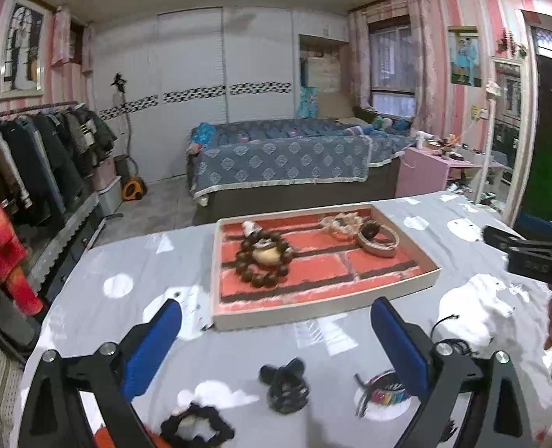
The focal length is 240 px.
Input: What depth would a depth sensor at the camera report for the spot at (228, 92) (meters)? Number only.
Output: 2.97
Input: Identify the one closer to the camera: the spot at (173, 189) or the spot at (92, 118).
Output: spot at (92, 118)
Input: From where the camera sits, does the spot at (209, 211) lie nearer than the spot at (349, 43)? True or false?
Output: True.
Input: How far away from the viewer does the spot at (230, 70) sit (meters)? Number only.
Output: 2.82
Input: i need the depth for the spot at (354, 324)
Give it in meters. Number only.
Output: 0.27
